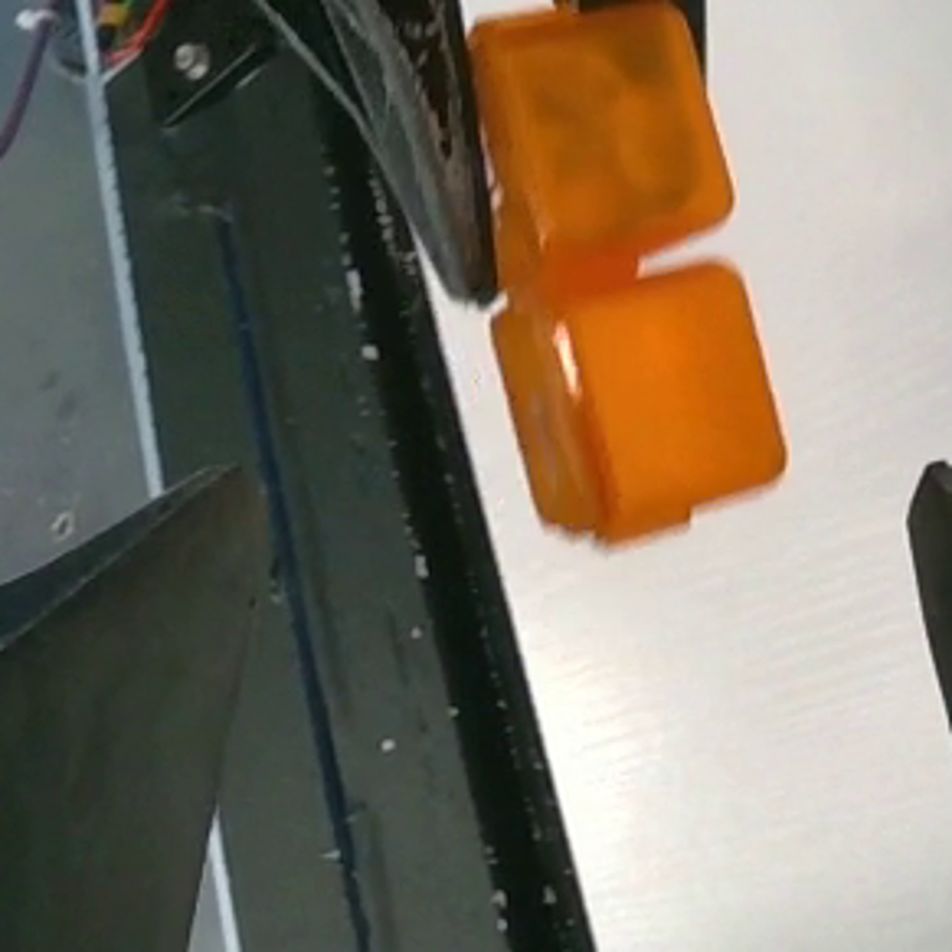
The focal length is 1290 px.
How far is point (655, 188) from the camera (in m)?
0.139
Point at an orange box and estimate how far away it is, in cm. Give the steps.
Position in the image: (642, 413)
Edges: (613, 288), (672, 529)
Size in pixels = sqrt((672 - 613)^2 + (529 - 288)^2) = 248 px
Physical size: about 2.7 cm
Depth = focal length * physical size / size in pixels = 1290 * 2.7 / 248 = 14.0 cm
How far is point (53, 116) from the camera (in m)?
0.581
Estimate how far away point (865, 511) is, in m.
0.327
